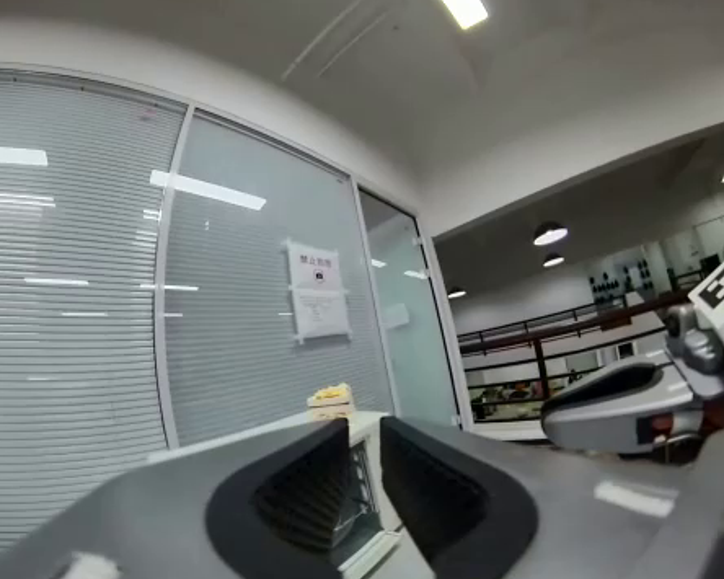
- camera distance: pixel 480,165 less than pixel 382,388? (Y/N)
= N
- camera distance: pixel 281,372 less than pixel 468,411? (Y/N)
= Y
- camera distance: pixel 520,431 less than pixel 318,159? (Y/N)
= N
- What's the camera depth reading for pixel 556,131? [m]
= 1.6
